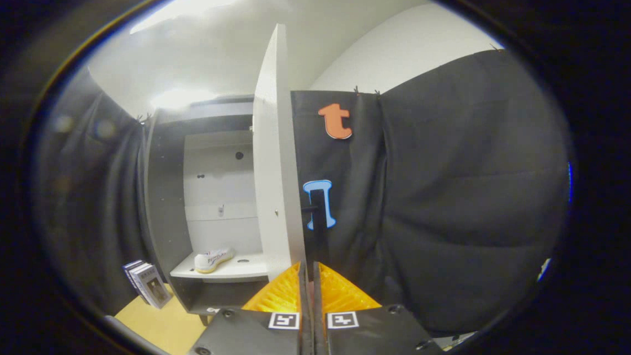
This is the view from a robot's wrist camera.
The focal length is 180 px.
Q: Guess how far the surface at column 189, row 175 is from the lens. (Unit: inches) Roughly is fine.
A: 25
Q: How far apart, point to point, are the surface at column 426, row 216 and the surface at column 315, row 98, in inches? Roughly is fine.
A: 40
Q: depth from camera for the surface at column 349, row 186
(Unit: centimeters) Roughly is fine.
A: 101
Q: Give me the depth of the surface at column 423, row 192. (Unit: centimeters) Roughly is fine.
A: 79
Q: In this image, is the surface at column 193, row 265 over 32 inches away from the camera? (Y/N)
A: N
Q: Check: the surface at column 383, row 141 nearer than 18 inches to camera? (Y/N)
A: N
